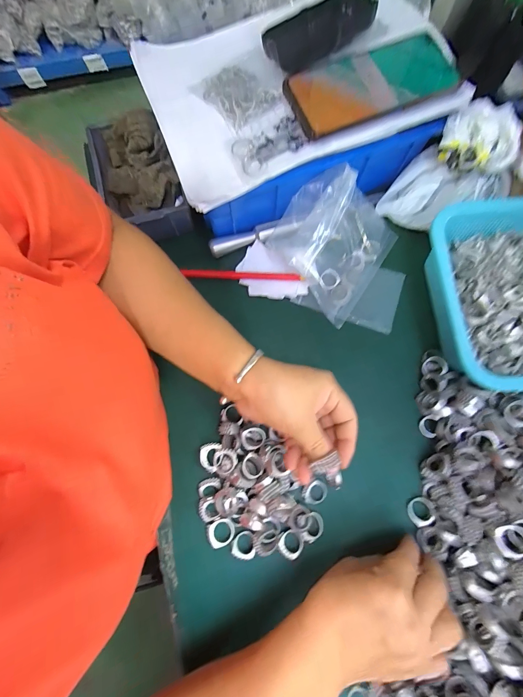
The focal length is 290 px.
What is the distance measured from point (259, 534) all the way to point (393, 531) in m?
0.136

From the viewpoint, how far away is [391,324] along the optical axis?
13.54 inches

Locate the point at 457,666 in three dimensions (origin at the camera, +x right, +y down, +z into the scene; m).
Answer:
(0.160, 0.260, 0.234)

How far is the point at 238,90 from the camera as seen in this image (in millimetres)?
286

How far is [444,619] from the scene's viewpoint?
0.216 m

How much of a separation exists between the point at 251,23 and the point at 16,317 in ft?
1.307

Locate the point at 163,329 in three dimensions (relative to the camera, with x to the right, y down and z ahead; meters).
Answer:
(-0.083, -0.016, 0.241)

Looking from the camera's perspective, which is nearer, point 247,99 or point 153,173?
point 247,99

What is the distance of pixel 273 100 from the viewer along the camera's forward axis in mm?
287

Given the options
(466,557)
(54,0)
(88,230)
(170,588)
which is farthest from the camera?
(54,0)

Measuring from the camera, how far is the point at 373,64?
10.70 inches

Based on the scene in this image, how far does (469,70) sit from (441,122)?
4.0 centimetres

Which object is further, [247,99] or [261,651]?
[247,99]

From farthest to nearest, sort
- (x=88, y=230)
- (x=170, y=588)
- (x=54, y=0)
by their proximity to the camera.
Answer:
(x=54, y=0) → (x=170, y=588) → (x=88, y=230)

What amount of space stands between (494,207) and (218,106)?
0.992 feet

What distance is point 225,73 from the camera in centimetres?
29.6

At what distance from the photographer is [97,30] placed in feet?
4.436

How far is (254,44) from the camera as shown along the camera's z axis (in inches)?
12.25

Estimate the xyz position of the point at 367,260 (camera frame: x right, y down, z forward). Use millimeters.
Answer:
(129, -108, 349)

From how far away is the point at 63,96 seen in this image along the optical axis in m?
1.532

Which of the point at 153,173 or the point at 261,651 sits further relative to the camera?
the point at 153,173

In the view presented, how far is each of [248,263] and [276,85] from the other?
17.8 cm

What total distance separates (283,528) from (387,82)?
1.449 ft
